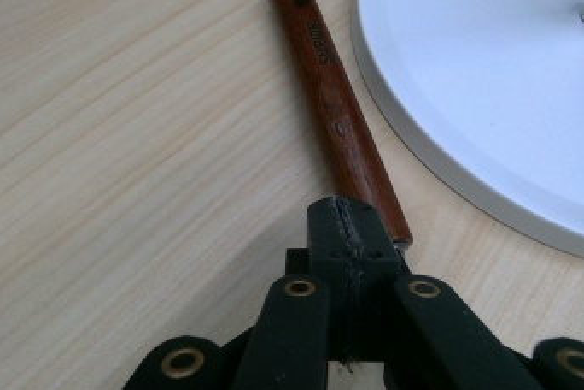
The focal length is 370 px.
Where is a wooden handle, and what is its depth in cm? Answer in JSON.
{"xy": [359, 175], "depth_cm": 9.8}
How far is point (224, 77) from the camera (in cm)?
14.6
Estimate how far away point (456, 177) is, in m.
0.126
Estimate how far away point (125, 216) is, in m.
0.123
